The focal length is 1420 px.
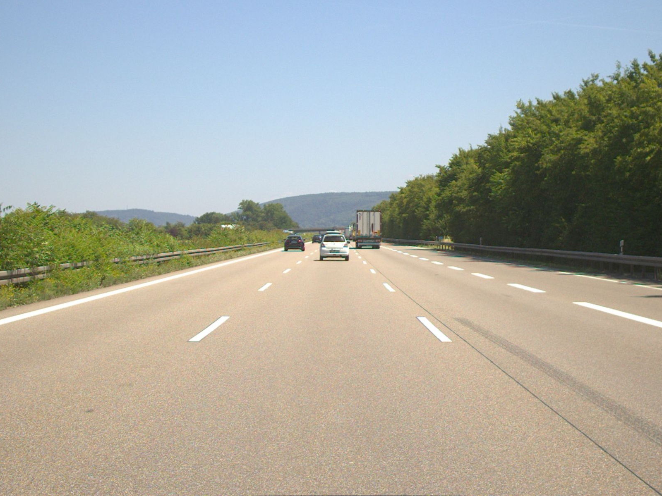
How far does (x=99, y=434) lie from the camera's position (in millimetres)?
10573

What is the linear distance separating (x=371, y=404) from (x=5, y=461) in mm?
3912

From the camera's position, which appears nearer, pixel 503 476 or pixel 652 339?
pixel 503 476

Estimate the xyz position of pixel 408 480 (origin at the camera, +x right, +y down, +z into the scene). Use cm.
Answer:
(48, 141, 866)

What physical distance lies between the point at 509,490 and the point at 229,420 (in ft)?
11.6

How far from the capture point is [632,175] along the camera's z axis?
57277mm

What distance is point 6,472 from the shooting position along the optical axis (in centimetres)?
890

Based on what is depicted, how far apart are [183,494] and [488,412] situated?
4.39 meters

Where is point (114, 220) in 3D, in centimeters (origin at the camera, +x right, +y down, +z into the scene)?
(-751, -93, 4934)

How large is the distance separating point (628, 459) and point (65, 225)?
3321 centimetres

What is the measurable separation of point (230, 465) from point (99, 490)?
1.14 meters

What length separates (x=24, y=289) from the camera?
1159 inches

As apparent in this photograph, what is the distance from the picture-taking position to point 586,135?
215 feet

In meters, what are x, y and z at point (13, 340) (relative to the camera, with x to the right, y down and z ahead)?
(-4.36, 1.26, 19.55)

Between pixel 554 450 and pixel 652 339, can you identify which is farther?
pixel 652 339

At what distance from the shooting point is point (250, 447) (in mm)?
9912

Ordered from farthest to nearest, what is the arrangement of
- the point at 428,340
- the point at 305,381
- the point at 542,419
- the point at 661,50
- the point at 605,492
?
the point at 661,50, the point at 428,340, the point at 305,381, the point at 542,419, the point at 605,492

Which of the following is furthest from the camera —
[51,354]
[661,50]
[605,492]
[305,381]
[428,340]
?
[661,50]

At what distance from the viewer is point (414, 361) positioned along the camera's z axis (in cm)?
1667

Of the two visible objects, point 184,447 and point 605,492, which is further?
point 184,447

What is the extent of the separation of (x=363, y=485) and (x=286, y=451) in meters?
1.26

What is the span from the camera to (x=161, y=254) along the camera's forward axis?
53.5 metres

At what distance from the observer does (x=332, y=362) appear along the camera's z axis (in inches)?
642
